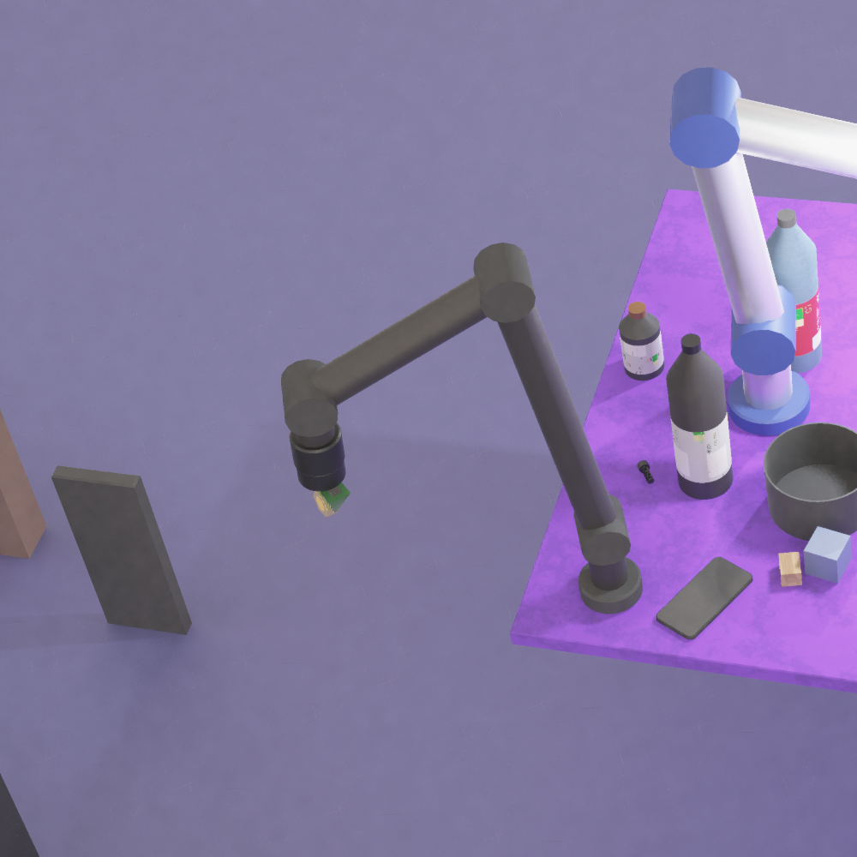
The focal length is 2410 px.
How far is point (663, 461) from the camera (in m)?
3.913
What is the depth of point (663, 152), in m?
5.884
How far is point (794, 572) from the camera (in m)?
3.671
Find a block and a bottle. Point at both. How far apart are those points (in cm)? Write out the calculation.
Block: pixel (827, 554), depth ~ 365.1 cm
Bottle: pixel (641, 343), depth ~ 398.7 cm
Gap across the image ~ 41.8 cm
Depth gap = 398.7 - 365.1 = 33.6 cm
Distance = sqrt(gap across the image**2 + depth gap**2) = sqrt(41.8**2 + 33.6**2) = 53.6 cm
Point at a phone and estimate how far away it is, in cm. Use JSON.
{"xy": [704, 597], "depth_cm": 369.0}
